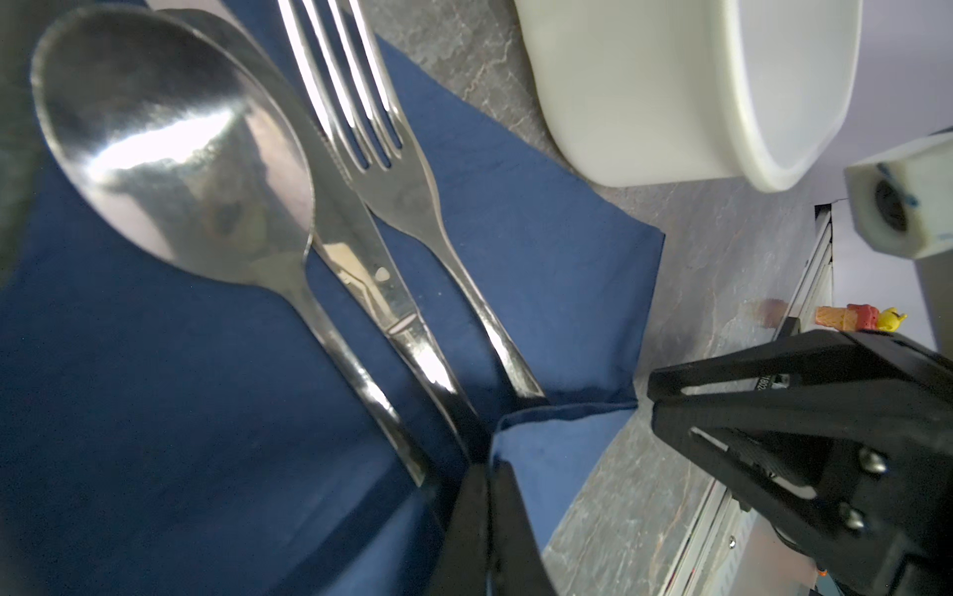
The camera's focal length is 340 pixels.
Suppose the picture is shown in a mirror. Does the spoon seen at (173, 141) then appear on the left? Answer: No.
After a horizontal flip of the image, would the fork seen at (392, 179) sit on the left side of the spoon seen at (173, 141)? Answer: Yes.
